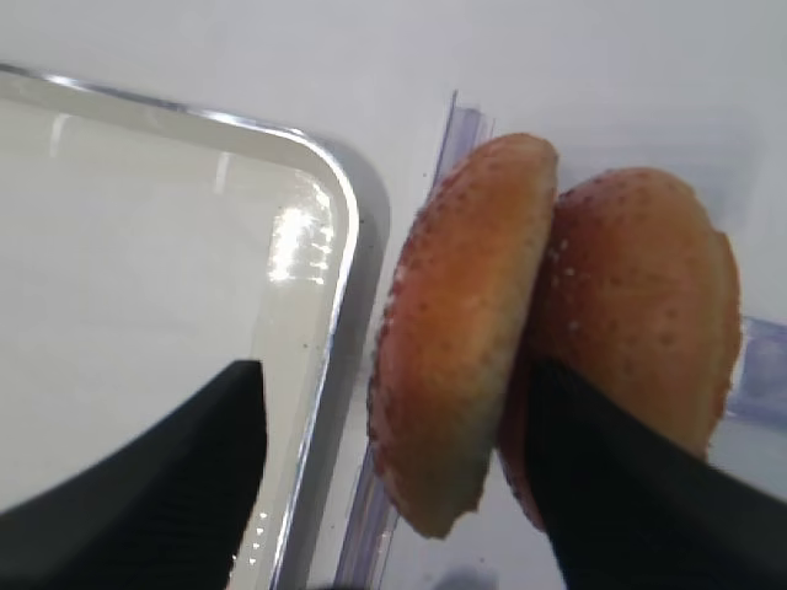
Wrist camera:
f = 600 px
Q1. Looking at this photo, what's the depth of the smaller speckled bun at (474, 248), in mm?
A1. 109 mm

